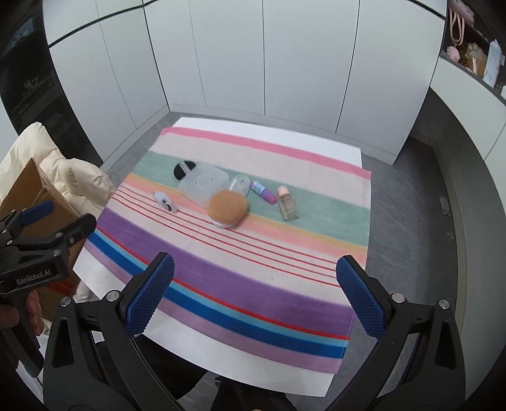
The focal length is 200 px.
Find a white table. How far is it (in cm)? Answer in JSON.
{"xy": [221, 360], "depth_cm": 20.6}
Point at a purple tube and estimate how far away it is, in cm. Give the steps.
Position in the image: (264, 193)
Edges: (252, 183), (275, 203)
Apparent span = sqrt((275 - 252)**2 + (203 - 183)**2) = 30 px
Physical span ~ 5.8 cm
Depth = focal length * physical span / apparent span = 200 * 5.8 / 30 = 38.7 cm
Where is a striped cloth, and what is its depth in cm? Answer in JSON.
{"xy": [253, 272], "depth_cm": 28.7}
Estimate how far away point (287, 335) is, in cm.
22.7
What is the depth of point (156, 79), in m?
1.203
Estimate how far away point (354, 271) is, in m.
0.085
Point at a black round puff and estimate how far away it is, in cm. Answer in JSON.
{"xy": [181, 170], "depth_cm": 40.1}
